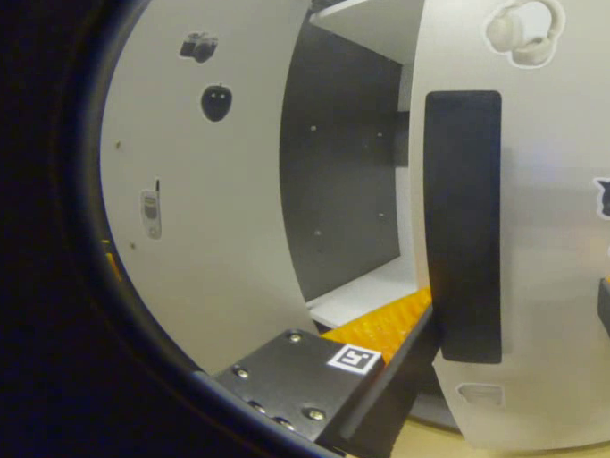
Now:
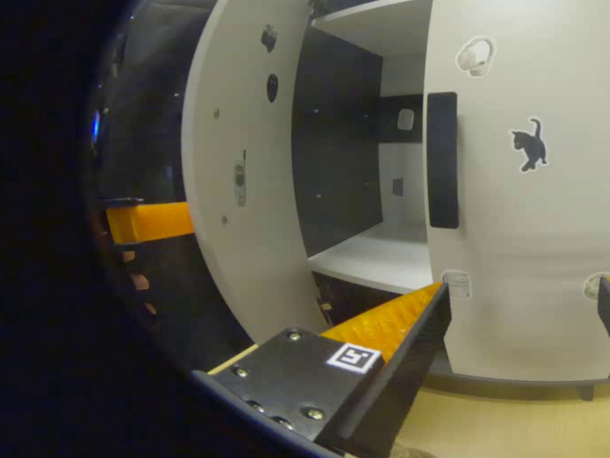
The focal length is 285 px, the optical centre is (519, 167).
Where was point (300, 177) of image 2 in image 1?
[290, 211]
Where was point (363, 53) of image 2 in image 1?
[375, 57]
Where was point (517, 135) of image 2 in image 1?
[599, 176]
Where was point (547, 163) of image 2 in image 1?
out of view
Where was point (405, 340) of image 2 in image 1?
on the gripper
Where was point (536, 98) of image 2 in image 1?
out of view
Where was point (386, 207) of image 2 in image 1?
[404, 242]
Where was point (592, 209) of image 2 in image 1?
out of view
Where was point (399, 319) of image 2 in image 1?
on the gripper
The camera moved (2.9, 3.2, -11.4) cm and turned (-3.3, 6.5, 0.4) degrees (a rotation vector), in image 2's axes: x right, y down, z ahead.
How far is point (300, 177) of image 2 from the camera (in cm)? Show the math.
Same point in image 1: (290, 211)
Lens distortion: too large to triangulate
Depth by eye ≈ 35.1 cm
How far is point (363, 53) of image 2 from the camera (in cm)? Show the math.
Same point in image 1: (375, 57)
Lens distortion: too large to triangulate
Depth by eye ≈ 49.5 cm
